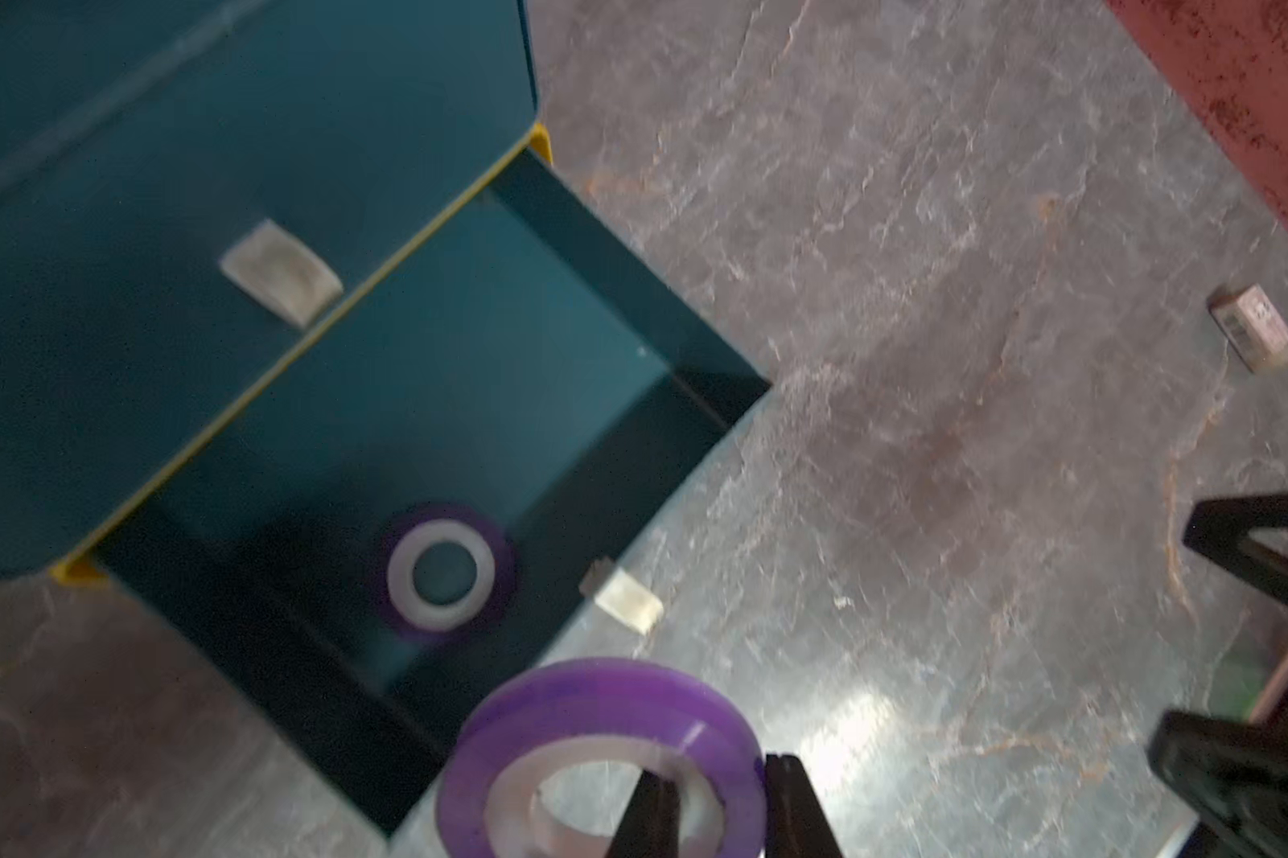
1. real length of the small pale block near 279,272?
0.024 metres
